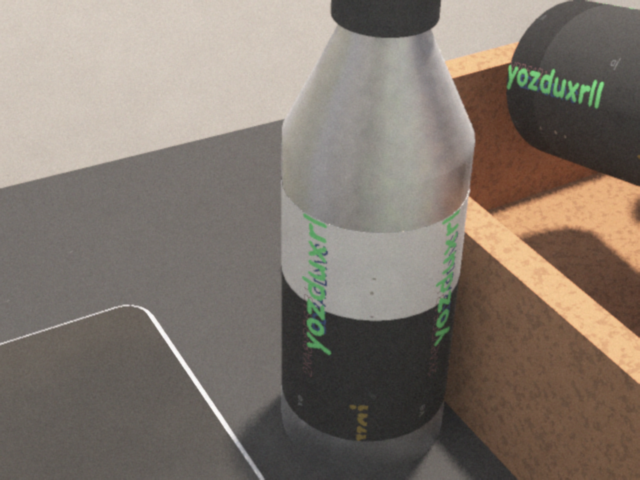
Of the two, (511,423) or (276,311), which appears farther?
(276,311)

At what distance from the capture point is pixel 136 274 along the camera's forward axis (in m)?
0.463

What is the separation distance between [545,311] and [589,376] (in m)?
0.023

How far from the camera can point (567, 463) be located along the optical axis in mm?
349

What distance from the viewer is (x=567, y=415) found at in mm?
342

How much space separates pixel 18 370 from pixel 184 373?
2.32 inches

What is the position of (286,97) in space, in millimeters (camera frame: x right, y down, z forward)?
(-30, -128, 1018)

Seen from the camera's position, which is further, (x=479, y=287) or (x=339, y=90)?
(x=479, y=287)

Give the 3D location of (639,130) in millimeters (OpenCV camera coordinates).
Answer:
(103, -35, 367)

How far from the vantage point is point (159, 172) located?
52.4 centimetres

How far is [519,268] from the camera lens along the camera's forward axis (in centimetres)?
34.8

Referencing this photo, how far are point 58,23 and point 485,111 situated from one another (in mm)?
504

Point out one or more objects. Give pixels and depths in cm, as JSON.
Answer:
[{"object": "bottle", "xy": [372, 238], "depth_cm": 32.2}]

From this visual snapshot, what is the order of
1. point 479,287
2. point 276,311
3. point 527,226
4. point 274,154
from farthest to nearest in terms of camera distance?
point 274,154
point 527,226
point 276,311
point 479,287

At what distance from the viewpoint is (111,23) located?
89.7 cm

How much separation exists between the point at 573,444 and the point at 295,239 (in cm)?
10.4

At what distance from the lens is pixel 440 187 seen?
31.8cm

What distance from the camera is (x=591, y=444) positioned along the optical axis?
335 mm
